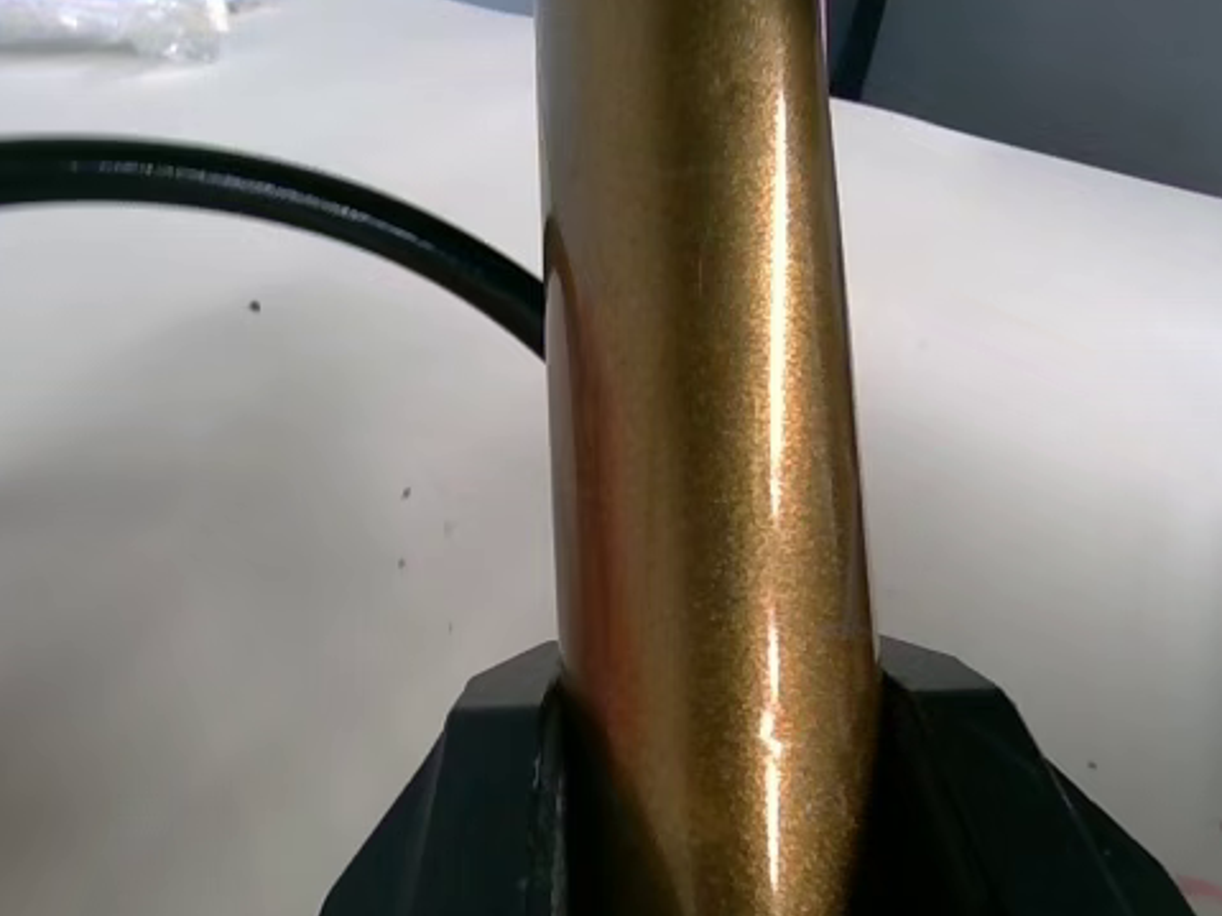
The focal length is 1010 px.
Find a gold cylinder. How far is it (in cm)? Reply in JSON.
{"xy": [713, 562], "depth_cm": 7.2}
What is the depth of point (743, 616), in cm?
7.1
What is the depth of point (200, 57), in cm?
53.8
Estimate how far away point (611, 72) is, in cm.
8.0
